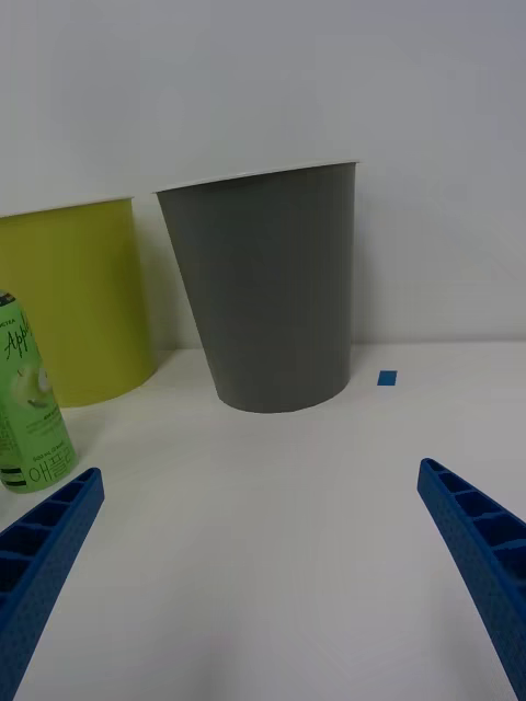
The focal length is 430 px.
I want to know how far the green-labelled bottle is from the camera. Use inches. A rough figure will do. Return JSON.
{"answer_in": 14}
Would you mind estimating how wide the gray bin located at column 275, row 295 is? Use inches. A rough figure will do. Return JSON.
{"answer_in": 6}
The light green bin located at column 83, row 302 is how far from the gray bin located at column 275, row 295? Use inches. A rough figure will do. Return JSON.
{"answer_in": 9}
Which is closer: the gray bin located at column 275, row 295, the light green bin located at column 83, row 302? Return JSON.
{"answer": "gray bin"}
